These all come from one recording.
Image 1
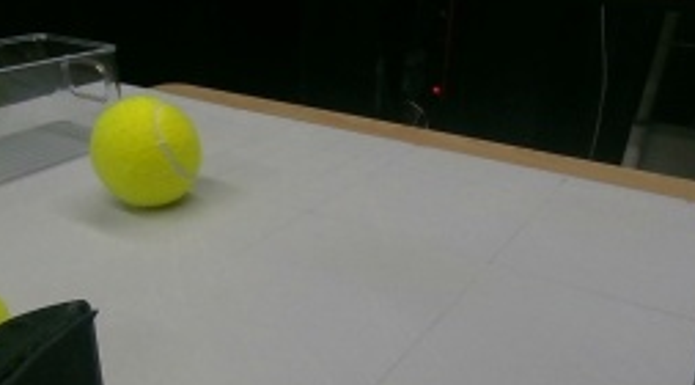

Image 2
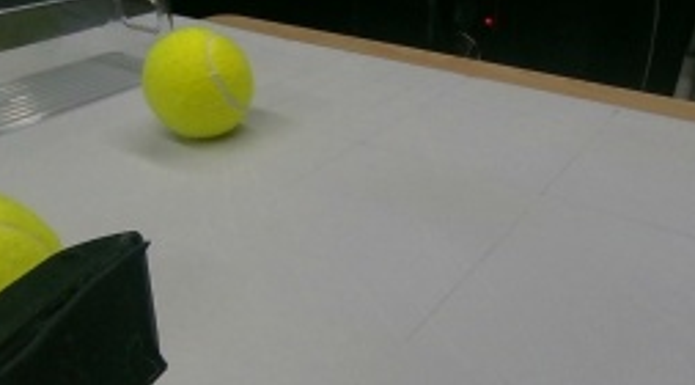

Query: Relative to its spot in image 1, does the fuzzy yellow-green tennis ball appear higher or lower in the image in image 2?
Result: Higher
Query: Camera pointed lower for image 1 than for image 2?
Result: No
